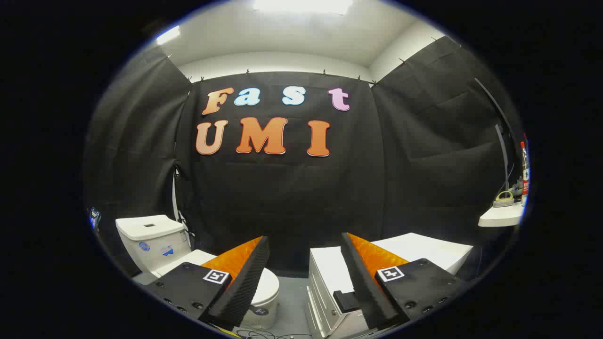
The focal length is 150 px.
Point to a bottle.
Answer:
(524,169)

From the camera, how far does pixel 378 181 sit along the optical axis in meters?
1.20

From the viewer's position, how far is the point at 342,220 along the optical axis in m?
1.18

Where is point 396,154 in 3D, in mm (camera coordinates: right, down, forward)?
(748, -201, 1119)

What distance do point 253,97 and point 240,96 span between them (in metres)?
0.13

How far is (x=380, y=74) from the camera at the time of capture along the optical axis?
1464 millimetres

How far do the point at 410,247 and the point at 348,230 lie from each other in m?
0.77

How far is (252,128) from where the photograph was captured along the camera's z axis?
112.2 cm

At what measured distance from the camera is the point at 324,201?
1.16 metres

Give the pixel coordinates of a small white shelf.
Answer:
(501, 217)

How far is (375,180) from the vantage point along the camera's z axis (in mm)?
1201

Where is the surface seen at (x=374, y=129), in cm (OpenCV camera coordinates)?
(60.3, -46.9, 122.1)

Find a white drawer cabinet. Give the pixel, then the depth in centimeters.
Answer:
[329, 282], 27.5 centimeters

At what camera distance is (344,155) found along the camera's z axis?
118.2 cm

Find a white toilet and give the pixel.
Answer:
(266, 294)

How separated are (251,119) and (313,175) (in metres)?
0.72

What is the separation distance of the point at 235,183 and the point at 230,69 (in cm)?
153.4

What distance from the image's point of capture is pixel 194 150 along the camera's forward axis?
111.5 cm
